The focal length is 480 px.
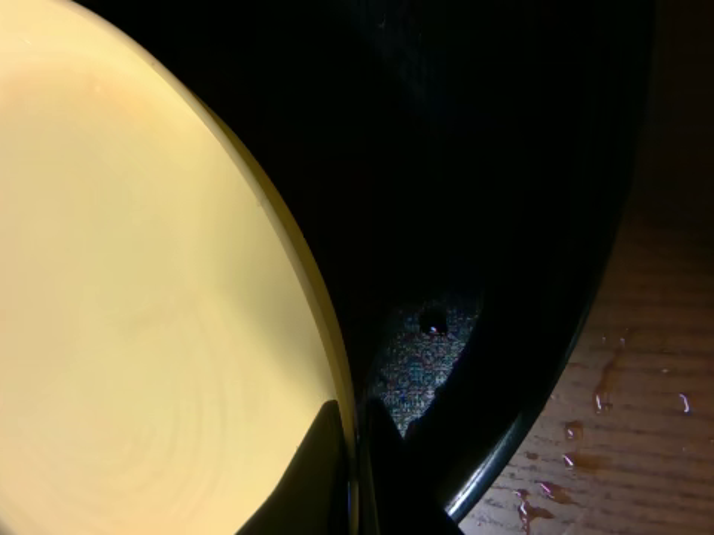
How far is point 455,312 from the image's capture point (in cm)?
11.9

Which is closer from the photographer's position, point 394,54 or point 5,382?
point 394,54

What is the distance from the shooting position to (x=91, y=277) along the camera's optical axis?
12.7 centimetres

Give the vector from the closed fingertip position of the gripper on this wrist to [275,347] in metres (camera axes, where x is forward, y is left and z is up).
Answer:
(0.016, 0.016, 0.016)

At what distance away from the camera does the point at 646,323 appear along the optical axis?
110 millimetres

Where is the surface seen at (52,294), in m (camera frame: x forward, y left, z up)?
(0.134, 0.086, -0.008)

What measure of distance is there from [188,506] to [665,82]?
15.1cm

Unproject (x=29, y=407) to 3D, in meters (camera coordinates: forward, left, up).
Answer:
(0.145, 0.101, -0.043)

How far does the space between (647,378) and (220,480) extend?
0.11m

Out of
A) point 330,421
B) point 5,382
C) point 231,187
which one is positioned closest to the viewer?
point 330,421

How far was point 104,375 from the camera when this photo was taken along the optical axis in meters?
0.13

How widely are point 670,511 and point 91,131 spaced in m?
0.17

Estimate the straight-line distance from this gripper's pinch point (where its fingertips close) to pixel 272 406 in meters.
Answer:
0.03

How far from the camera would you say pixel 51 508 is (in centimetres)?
14.8

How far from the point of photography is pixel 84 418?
139 mm

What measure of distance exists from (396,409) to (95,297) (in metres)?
0.09

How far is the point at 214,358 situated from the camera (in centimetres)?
11.9

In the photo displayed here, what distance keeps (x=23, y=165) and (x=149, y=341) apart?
0.06m

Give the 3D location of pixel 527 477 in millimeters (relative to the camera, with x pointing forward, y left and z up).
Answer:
(128, -45, -56)

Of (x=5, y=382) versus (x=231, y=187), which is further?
(x=5, y=382)

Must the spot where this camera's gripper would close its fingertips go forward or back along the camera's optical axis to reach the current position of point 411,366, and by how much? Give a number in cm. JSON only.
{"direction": "forward", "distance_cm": 3.1}

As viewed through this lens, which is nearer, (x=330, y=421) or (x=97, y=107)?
(x=330, y=421)

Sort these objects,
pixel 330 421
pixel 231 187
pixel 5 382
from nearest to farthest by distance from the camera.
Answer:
1. pixel 330 421
2. pixel 231 187
3. pixel 5 382

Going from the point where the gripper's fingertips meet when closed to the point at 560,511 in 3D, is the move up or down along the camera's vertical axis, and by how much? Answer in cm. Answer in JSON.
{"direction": "down", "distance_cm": 3.0}

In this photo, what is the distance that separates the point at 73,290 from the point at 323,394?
3.06 inches

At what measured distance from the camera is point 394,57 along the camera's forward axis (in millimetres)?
106

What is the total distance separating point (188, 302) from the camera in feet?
0.39
